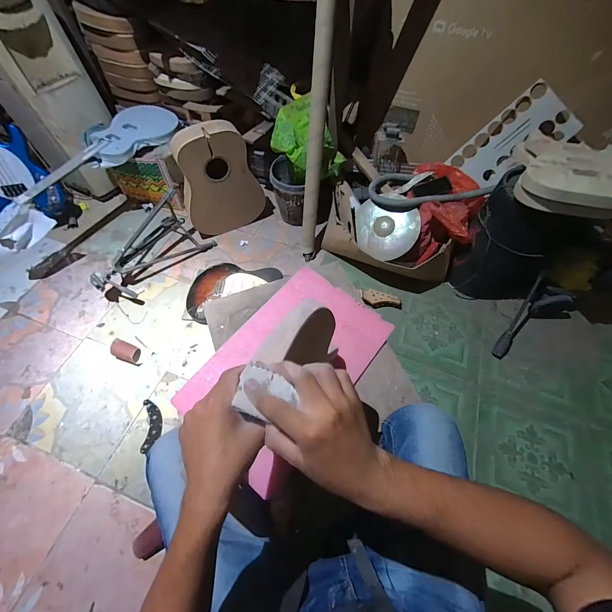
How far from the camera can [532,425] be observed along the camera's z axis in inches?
42.70

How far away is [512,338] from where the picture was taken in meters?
1.230

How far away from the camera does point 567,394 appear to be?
1.143 meters

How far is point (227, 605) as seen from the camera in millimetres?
402

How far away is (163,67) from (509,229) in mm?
1675

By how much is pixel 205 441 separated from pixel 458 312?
1.303 metres

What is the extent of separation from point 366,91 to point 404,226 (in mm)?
685

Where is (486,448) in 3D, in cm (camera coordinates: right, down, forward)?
(65.1, 51.3, 104.5)

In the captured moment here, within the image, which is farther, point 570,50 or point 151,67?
point 151,67

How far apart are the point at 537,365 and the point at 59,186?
7.599 feet

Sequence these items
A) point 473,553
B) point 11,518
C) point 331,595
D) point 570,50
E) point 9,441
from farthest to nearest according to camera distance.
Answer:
point 570,50 → point 9,441 → point 11,518 → point 331,595 → point 473,553

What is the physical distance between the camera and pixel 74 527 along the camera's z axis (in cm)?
90.4

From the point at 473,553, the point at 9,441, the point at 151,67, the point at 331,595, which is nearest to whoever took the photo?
the point at 473,553

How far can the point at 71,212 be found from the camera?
4.962 feet

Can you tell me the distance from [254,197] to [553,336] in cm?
148.5

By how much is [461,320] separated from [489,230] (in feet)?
1.337

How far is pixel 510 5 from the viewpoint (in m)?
1.124

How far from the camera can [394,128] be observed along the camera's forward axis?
4.138 feet

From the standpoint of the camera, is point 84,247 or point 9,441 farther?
point 84,247

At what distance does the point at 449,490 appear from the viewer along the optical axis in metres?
0.293

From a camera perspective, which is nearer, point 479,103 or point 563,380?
point 563,380

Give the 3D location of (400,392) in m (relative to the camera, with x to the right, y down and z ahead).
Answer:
(0.239, 0.220, 0.737)

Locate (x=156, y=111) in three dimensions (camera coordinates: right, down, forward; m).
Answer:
(-0.741, -0.965, 1.435)
